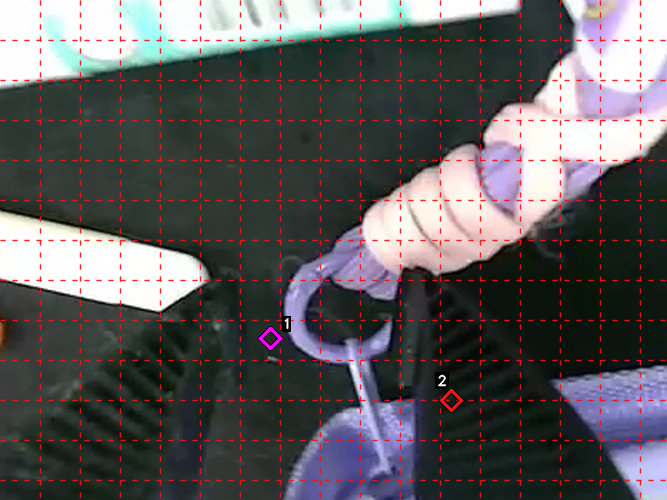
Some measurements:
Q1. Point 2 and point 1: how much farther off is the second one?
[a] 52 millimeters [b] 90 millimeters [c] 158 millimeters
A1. [a] 52 millimeters

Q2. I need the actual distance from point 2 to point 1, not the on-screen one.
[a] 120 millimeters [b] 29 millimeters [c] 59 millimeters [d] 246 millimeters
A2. [c] 59 millimeters

